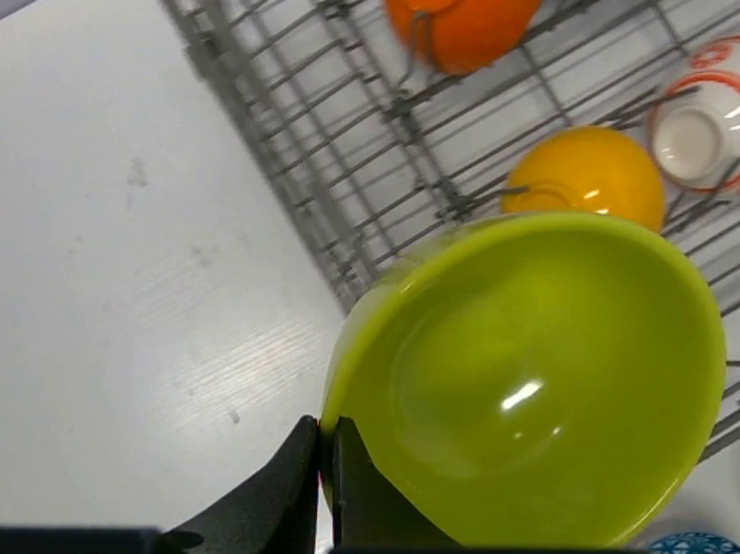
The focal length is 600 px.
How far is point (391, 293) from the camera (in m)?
0.136
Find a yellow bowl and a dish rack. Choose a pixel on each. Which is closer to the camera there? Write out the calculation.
Yellow bowl: at (587, 169), depth ≈ 37.3 cm
Dish rack: at (379, 150), depth ≈ 48.0 cm
Depths: 37.3 < 48.0
Answer: yellow bowl
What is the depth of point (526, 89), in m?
0.498
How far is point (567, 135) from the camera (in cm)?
39.2
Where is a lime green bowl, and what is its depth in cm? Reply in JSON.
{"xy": [529, 372], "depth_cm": 19.4}
